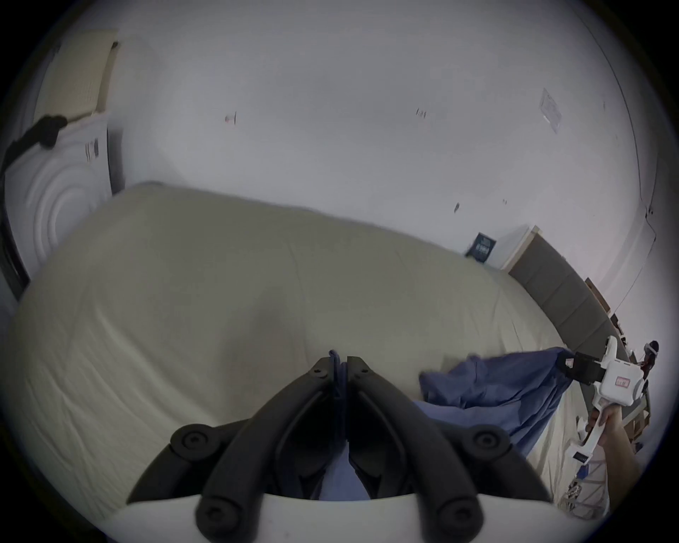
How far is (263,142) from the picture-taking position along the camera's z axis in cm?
57.1

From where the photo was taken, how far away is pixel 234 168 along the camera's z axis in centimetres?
61.0

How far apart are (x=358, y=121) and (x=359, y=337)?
2.167 feet

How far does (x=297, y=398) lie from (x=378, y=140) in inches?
29.38

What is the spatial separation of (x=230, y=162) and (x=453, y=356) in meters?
0.931

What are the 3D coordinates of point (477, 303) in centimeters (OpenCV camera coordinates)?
(53.0, 12.1, 65.5)

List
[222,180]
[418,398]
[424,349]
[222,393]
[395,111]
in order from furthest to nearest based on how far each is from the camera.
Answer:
[222,180] > [395,111] > [424,349] > [418,398] > [222,393]

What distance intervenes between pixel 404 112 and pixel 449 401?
83.5 cm

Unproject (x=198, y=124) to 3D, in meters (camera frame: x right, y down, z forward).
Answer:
(-0.517, -0.543, 0.481)

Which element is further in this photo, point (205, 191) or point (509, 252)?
point (509, 252)

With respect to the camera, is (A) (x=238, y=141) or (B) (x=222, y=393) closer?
(B) (x=222, y=393)

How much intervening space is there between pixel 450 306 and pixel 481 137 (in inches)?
27.20

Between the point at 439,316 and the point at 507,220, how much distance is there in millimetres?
745

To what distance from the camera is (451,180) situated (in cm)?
68.1

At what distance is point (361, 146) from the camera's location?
0.607 meters

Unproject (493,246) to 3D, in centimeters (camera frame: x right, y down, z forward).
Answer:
(84.5, -14.1, 89.8)

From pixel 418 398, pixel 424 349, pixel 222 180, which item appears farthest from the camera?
pixel 222 180

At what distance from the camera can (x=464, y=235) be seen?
2.727ft

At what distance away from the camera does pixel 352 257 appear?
24.64 inches

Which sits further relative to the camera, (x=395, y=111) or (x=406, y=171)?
(x=406, y=171)

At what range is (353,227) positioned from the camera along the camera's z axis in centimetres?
80.3

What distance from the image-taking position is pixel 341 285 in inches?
20.04

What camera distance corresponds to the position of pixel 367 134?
0.581 metres
